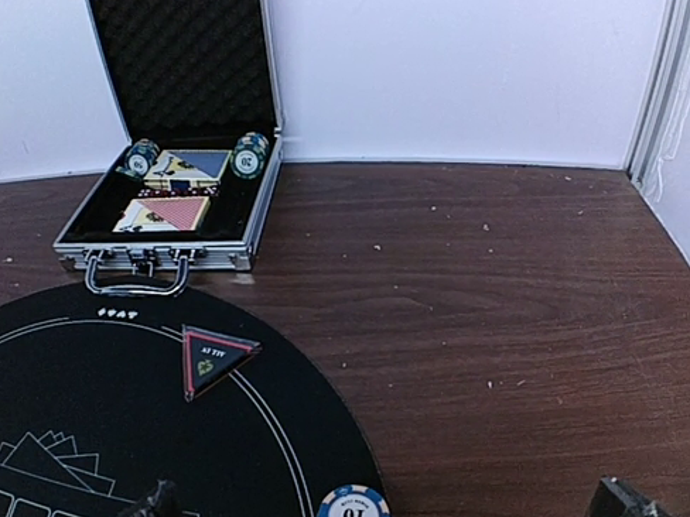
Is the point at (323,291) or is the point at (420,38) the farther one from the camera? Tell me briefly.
That's the point at (420,38).

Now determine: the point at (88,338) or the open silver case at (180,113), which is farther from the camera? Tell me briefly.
I'd go with the open silver case at (180,113).

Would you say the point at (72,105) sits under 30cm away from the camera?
no

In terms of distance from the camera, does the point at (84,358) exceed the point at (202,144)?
no

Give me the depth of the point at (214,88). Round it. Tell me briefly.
It's about 52cm away.

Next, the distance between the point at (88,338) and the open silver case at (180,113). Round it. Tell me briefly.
About 30cm apart.

